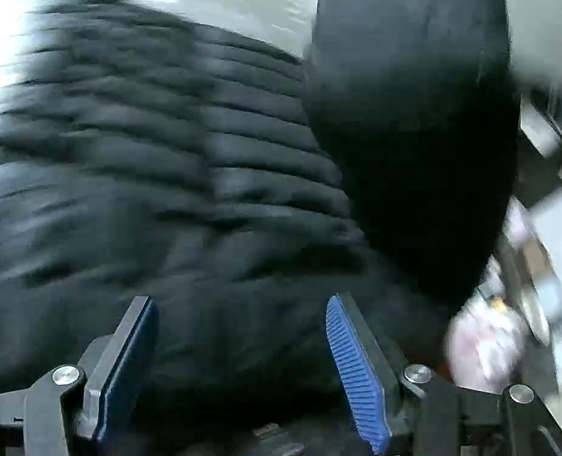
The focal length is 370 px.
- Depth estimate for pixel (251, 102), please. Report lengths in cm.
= 45.7
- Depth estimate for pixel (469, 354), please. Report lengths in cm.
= 79.4
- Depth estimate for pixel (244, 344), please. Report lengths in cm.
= 24.3
